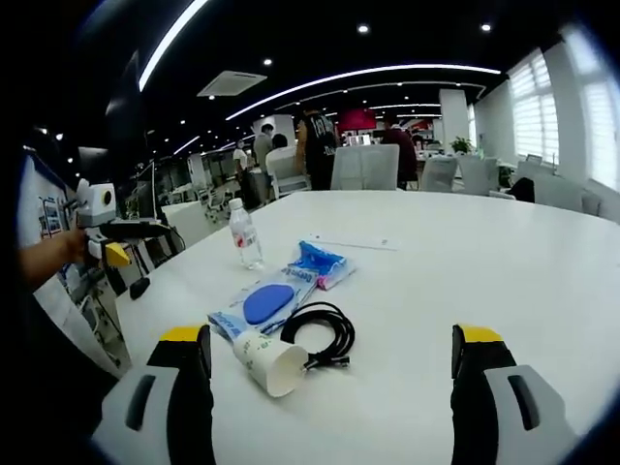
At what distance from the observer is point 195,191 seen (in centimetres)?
447.9

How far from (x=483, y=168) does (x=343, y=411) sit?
2212 millimetres

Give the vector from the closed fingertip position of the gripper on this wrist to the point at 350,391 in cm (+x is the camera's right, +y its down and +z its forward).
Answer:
(1.7, 13.6, 7.4)

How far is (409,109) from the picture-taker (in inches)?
191.02

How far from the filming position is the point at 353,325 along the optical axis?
30.8cm

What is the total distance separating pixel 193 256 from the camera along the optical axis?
63.4 cm

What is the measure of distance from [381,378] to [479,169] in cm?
206.3

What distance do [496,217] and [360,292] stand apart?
620 mm

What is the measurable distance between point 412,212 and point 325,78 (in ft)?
13.99

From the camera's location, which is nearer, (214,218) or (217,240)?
(217,240)

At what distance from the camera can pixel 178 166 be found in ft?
15.10

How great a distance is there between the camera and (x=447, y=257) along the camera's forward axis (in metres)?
0.43

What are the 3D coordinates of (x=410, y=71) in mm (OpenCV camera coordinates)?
(1915, -3864, 3303)

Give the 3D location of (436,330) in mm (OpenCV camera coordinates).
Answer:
(167, 143, 261)

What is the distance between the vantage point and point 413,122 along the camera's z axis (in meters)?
4.97

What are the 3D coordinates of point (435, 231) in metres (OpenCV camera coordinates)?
(0.322, -0.020, 0.555)

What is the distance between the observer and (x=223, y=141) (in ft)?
16.82

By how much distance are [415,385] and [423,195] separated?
0.88 m

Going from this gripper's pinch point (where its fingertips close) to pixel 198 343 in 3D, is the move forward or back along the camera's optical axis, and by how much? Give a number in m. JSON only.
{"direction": "back", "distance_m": 0.055}

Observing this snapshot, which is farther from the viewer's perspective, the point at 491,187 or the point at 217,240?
the point at 491,187

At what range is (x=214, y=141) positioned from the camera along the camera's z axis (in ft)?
16.31

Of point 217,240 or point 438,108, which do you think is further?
point 438,108

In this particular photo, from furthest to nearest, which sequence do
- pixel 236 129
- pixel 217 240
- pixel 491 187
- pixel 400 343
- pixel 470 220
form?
pixel 236 129, pixel 491 187, pixel 217 240, pixel 470 220, pixel 400 343

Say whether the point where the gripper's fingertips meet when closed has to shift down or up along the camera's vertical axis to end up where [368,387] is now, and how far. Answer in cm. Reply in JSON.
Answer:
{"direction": "down", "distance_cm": 13.2}

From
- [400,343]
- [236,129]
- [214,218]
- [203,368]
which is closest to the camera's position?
[203,368]

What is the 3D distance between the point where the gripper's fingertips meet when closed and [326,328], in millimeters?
201

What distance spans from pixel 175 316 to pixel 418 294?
1.700 ft
